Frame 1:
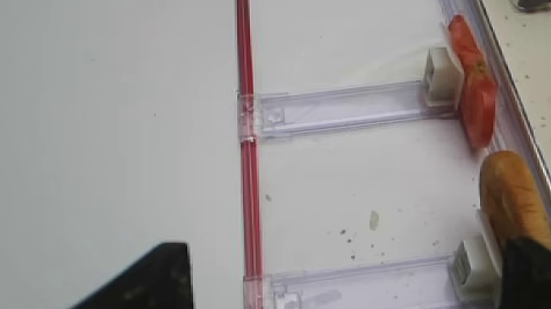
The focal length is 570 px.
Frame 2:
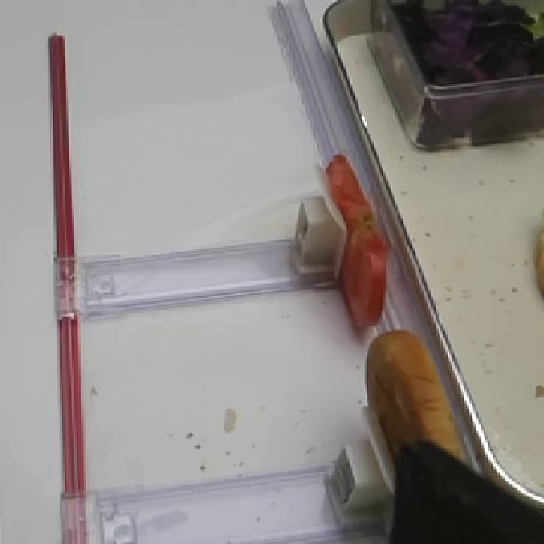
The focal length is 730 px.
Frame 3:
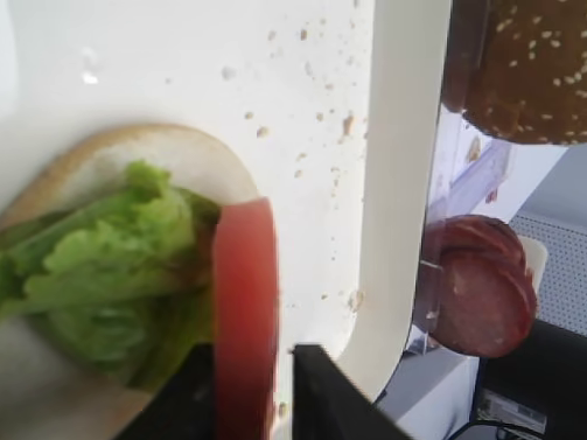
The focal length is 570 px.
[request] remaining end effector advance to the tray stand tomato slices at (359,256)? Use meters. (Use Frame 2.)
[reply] 0.242 metres
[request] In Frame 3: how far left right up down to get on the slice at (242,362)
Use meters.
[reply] 0.004 metres to the left and 0.015 metres up
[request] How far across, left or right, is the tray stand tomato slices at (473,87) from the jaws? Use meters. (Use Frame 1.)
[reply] 0.084 metres to the right
